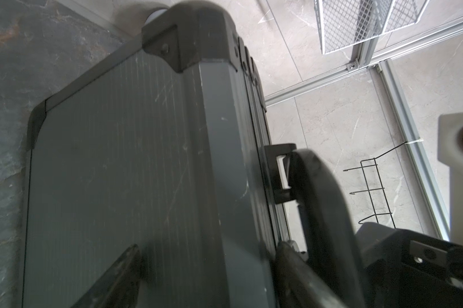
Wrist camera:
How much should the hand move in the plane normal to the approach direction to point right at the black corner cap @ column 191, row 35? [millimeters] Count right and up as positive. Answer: (-7, 93)
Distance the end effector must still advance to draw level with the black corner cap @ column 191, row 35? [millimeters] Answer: 45
